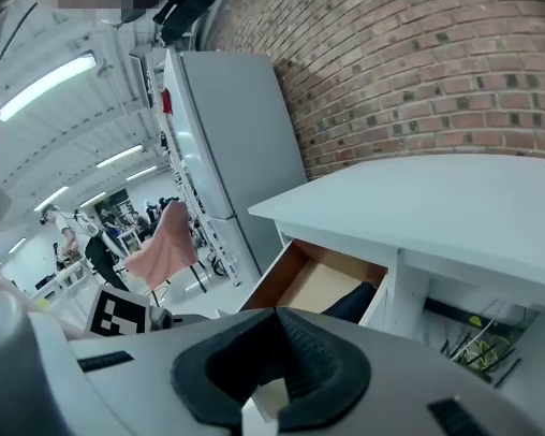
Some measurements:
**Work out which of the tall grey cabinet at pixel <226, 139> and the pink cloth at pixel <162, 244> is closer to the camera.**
tall grey cabinet

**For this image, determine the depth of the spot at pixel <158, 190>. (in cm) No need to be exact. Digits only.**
467

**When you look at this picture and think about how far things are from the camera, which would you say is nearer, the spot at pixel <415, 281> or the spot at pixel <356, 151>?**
spot at pixel <415, 281>

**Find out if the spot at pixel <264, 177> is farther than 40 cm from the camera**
Yes.

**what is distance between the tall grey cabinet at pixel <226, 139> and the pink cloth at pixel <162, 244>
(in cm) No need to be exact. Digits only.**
105

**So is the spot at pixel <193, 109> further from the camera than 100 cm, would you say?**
No.

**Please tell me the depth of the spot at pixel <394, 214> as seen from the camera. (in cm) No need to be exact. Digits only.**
16

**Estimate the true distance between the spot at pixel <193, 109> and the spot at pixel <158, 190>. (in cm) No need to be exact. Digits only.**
530

